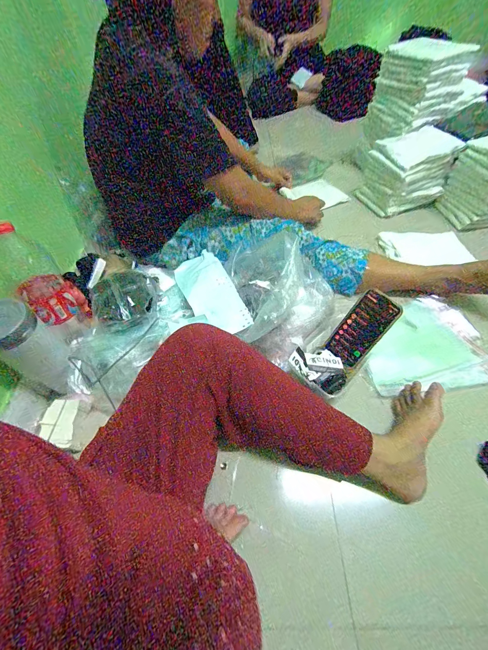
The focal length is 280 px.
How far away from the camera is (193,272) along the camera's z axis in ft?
2.006

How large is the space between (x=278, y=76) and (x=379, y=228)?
1.077 m

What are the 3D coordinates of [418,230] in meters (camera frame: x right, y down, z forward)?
(0.535, -0.292, 0.861)

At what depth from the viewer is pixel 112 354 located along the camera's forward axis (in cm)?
52.2

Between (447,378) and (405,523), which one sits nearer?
(405,523)

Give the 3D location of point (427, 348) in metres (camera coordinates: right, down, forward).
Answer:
(0.401, 0.051, 0.611)

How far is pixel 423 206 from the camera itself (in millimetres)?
878

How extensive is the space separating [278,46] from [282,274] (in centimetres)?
135.7

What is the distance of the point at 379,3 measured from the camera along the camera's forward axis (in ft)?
4.340

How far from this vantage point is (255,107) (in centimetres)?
146.0

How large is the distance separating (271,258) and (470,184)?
639 millimetres

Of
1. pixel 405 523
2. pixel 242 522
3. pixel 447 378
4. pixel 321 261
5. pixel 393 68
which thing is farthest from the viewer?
pixel 393 68

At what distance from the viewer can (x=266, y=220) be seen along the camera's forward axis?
0.688 m

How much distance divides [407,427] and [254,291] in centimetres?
38.2

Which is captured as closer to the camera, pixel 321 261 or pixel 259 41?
pixel 321 261

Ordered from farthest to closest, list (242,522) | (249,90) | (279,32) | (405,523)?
(249,90) → (279,32) → (405,523) → (242,522)

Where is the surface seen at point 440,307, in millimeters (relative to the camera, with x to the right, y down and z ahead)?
(461, -42, 657)

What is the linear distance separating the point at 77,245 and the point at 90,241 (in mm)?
33

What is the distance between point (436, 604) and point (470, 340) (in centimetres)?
47.1

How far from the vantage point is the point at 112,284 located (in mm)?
540

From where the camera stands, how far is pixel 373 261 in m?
0.679

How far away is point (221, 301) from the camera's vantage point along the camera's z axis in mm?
579

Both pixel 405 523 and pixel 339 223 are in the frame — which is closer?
pixel 405 523
